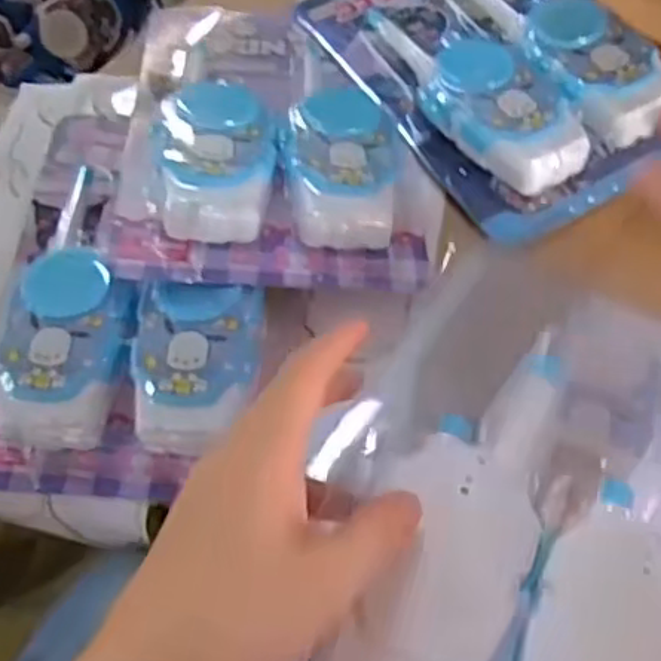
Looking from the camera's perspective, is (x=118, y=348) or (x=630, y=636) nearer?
(x=630, y=636)

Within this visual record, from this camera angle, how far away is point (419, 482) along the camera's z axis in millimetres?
340

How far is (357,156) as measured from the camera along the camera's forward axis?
465mm

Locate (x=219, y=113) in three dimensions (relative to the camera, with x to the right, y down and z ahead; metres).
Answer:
(-0.062, -0.120, 0.474)

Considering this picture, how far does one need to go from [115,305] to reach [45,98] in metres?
0.196

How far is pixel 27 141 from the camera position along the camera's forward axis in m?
0.544

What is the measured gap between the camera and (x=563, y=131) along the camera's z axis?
48.1cm

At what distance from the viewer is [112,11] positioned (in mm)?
861

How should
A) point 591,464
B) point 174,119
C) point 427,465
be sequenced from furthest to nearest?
point 174,119, point 591,464, point 427,465

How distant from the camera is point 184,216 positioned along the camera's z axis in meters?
0.437

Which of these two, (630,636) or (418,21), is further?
(418,21)

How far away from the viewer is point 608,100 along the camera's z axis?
0.500m

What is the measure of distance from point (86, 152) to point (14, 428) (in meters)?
0.196

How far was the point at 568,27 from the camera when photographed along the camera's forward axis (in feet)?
1.734

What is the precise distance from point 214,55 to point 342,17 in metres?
0.097

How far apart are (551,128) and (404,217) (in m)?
0.097

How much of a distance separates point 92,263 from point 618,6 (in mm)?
367

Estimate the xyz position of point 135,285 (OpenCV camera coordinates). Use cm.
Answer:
(-10.2, -2.3, 45.2)

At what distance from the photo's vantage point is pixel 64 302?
1.517 feet

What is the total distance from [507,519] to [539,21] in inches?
13.53

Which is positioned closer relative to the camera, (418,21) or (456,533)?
(456,533)

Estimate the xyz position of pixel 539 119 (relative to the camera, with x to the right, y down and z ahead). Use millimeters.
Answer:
(119, -119, 485)

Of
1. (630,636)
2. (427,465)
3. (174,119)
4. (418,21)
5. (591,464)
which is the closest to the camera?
(630,636)
